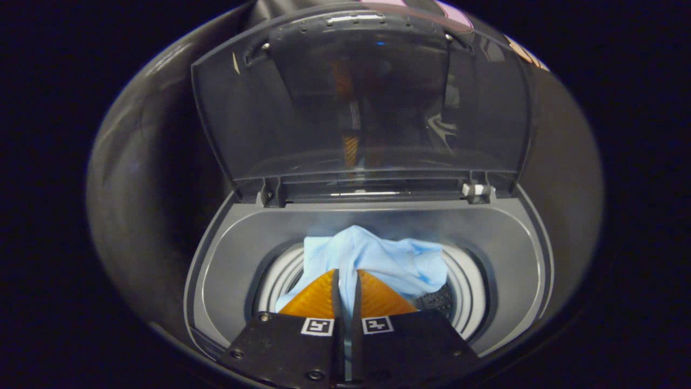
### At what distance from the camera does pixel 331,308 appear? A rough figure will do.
3 inches

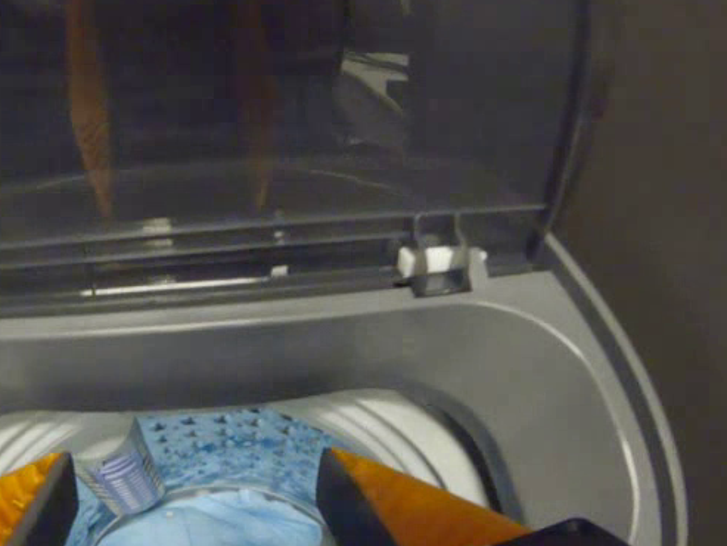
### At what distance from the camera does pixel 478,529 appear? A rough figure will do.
4 inches

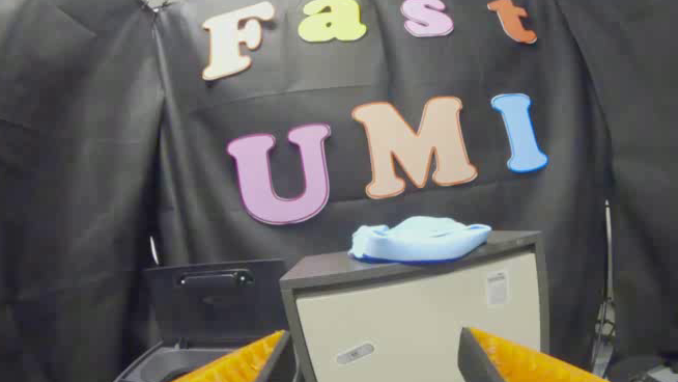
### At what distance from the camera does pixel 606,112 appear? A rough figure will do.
35 inches

